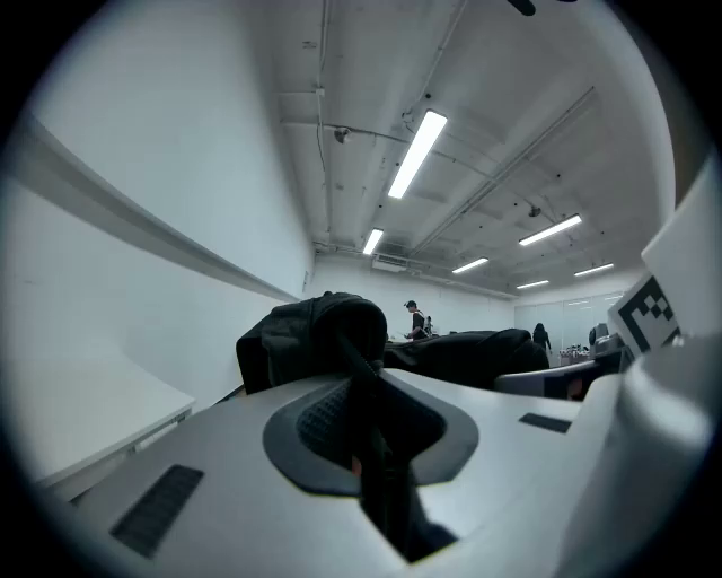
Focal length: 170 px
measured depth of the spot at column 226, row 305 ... 140 cm
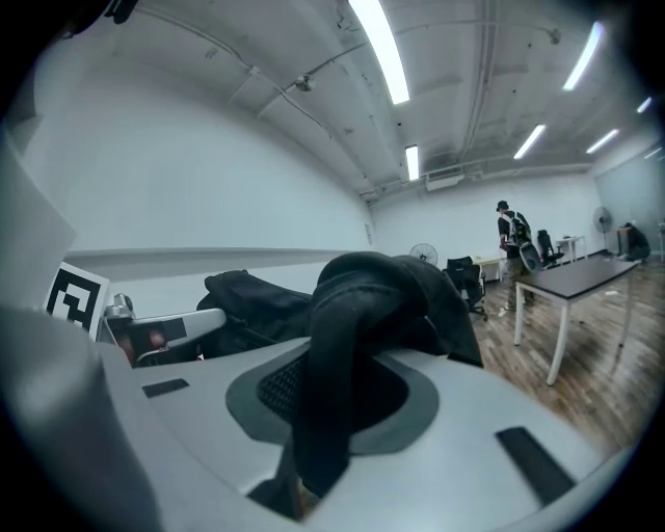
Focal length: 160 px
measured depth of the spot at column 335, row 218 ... 249 cm
